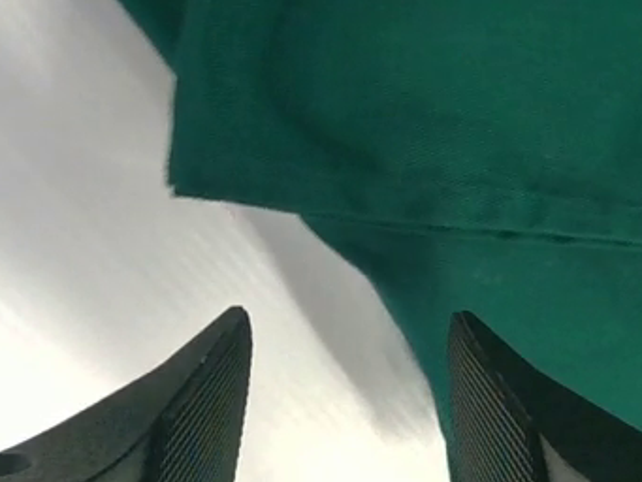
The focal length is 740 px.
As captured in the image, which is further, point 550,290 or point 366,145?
point 550,290

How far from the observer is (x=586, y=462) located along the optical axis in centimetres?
7.4

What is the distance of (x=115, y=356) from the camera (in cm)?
20.7

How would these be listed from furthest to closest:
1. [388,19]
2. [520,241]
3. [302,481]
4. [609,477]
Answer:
[302,481] → [520,241] → [388,19] → [609,477]

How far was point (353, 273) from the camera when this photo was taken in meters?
0.219

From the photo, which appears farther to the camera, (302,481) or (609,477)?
(302,481)

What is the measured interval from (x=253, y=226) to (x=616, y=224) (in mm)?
95

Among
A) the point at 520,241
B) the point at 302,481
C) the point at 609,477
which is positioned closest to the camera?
the point at 609,477

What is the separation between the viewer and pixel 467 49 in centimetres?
16.0

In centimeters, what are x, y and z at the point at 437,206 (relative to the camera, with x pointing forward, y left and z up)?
(16.8, -2.7, 0.8)

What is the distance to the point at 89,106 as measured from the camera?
177 mm

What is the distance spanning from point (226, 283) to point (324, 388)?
50 mm

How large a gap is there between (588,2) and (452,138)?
43 mm

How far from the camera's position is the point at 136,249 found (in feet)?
0.646

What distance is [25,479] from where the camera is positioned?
67mm

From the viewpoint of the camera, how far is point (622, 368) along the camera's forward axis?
20.3cm

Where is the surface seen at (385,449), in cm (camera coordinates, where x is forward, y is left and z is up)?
(25.1, -2.2, -7.1)

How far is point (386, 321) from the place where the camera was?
0.751 ft

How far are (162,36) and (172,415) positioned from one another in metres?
0.103

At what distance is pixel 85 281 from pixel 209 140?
0.062 meters

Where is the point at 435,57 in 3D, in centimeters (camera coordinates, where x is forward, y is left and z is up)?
(15.9, -2.5, 4.0)

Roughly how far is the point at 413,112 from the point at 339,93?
0.017 meters
